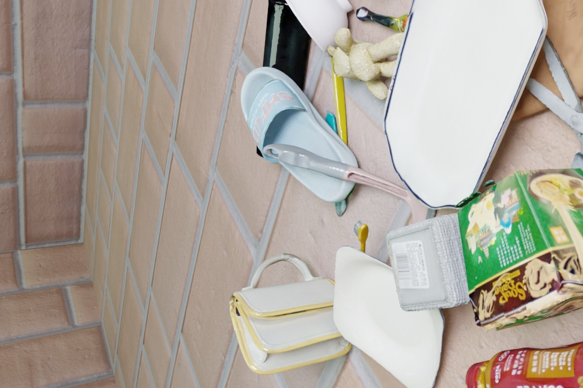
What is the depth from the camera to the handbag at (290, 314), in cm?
78.1
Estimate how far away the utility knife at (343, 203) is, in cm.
79.8
